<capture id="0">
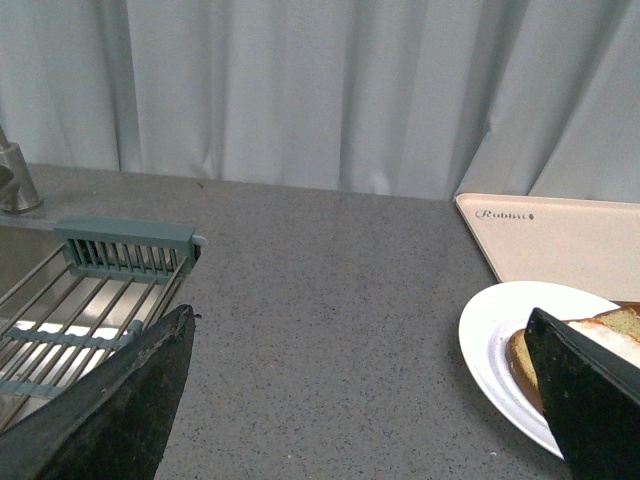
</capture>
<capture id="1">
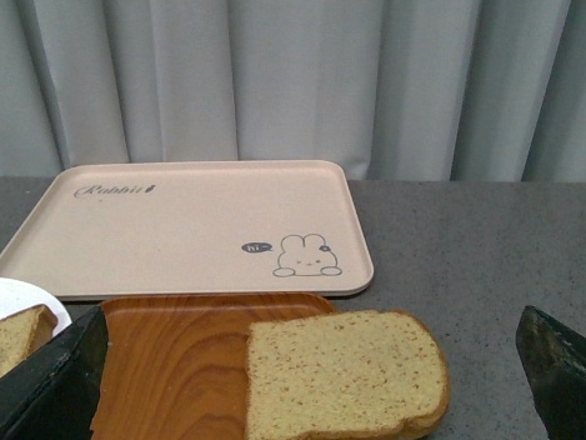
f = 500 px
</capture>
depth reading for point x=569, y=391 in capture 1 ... 0.088 m
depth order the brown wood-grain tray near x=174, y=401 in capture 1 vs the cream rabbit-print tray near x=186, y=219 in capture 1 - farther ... the cream rabbit-print tray
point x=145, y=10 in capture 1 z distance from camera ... 0.552 m
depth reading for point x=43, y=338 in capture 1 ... 0.367 m
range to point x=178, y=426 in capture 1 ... 0.347 m
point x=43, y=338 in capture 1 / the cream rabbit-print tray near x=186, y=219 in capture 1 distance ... 0.231 m
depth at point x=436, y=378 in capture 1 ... 0.347 m
